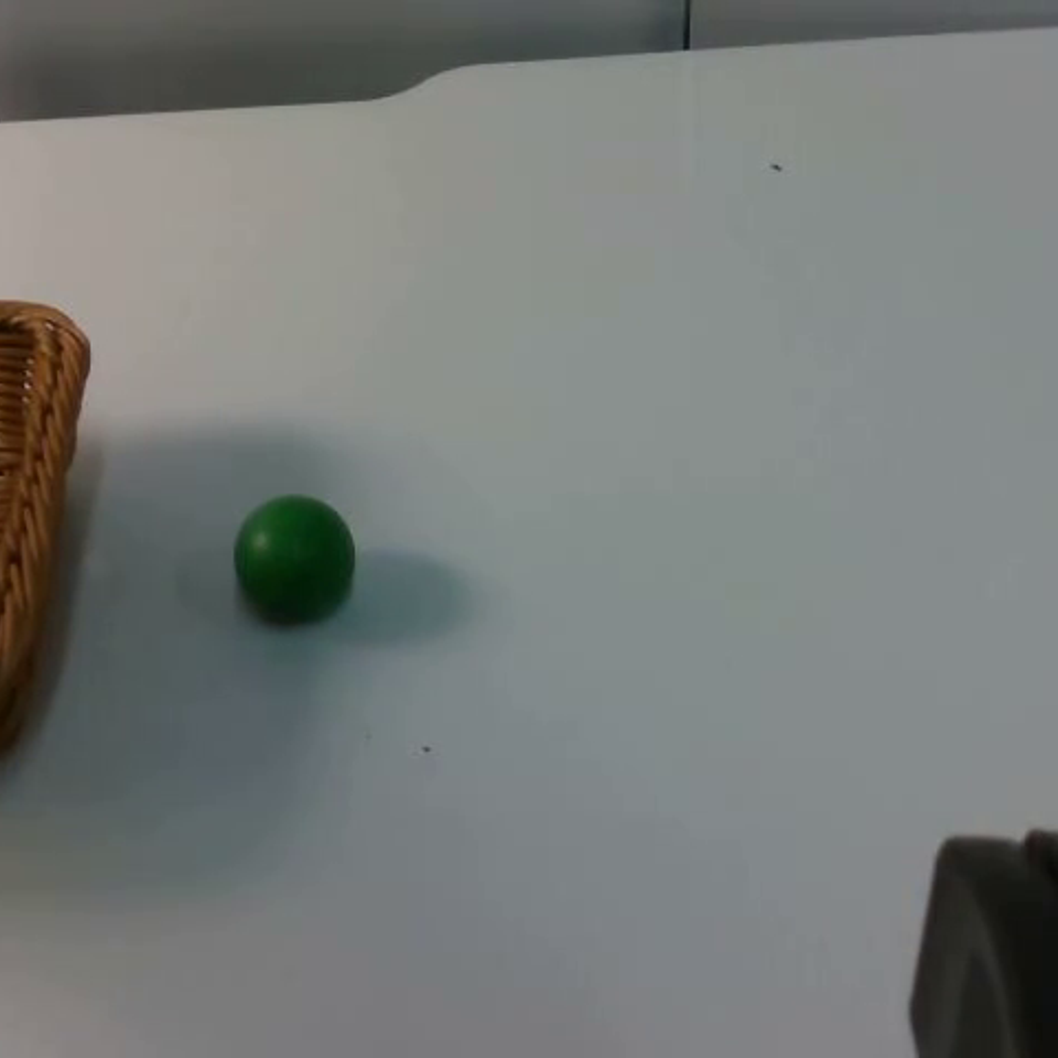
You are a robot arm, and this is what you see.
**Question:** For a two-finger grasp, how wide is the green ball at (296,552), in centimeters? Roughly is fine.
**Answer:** 4 centimeters

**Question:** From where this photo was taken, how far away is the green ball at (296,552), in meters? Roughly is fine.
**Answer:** 0.47 meters

